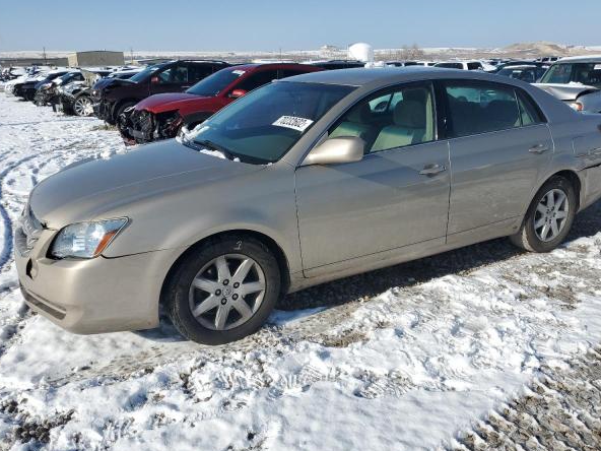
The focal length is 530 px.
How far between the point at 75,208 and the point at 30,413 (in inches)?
42.9

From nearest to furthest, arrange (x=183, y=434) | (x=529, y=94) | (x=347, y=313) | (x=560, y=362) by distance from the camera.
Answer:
1. (x=183, y=434)
2. (x=560, y=362)
3. (x=347, y=313)
4. (x=529, y=94)

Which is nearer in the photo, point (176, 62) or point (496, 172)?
point (496, 172)

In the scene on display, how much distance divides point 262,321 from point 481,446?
1497 mm

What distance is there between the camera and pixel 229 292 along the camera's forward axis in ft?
10.5

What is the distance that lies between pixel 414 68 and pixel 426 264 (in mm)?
1634

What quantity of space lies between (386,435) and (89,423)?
1.42 metres

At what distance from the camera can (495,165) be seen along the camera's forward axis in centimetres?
407

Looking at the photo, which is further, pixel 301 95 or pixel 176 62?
pixel 176 62

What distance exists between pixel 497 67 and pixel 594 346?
17565 mm

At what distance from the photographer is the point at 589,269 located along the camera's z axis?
4343mm

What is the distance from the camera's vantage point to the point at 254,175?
3.24 m

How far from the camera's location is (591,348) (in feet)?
10.4

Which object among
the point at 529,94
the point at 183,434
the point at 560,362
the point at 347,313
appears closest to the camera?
the point at 183,434

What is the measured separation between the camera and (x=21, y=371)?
9.88 feet

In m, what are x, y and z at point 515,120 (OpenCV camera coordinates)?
(1.78, -0.87, 4.33)

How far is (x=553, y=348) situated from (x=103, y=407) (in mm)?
2556

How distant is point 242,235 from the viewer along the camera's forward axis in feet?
10.5

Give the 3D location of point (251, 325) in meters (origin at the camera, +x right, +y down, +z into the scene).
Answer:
(-0.31, 0.63, 3.32)

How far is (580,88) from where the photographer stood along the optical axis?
9.18 m

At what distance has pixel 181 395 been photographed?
2.76 meters

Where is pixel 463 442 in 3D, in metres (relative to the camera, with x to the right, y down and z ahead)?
(0.75, 1.00, 2.42)

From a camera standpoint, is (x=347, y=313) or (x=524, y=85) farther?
(x=524, y=85)
